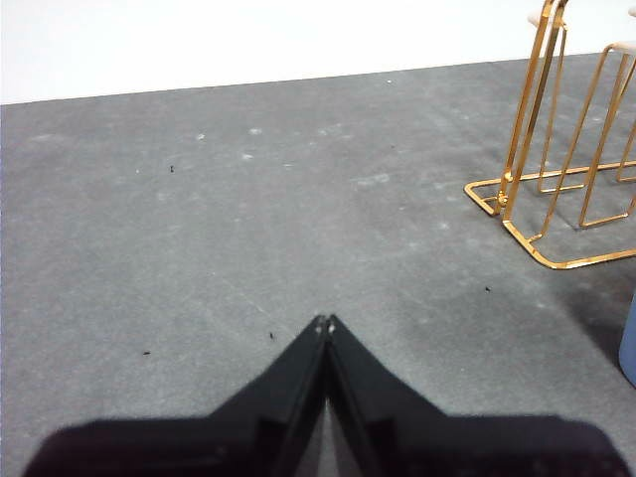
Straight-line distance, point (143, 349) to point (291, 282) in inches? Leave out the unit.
4.0

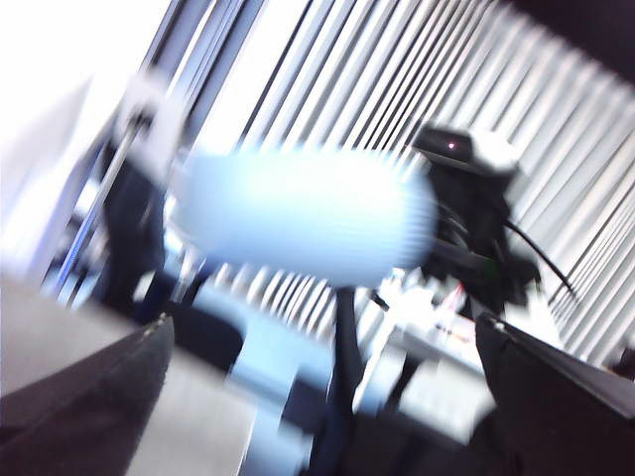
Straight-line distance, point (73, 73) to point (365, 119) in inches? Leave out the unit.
74.1

